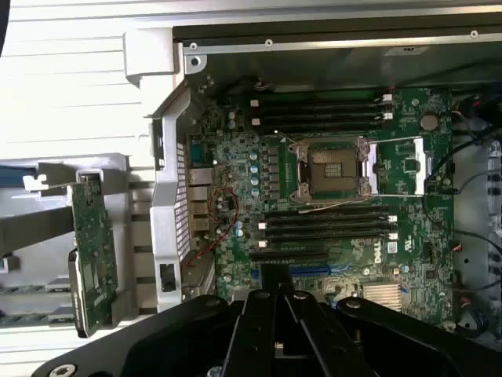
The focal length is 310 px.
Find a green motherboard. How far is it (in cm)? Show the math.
Location: (351, 239)
Opposite edges: (199, 211), (452, 206)
Span in pixels = √((452 − 199)² + (211 − 206)²) = 253 px
True span ≈ 29.3 cm
Distance = focal length × true span / span in pixels = 310 × 29.3 / 253 = 35.9 cm
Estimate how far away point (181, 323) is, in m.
0.092
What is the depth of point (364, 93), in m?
0.350
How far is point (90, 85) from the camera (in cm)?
37.2
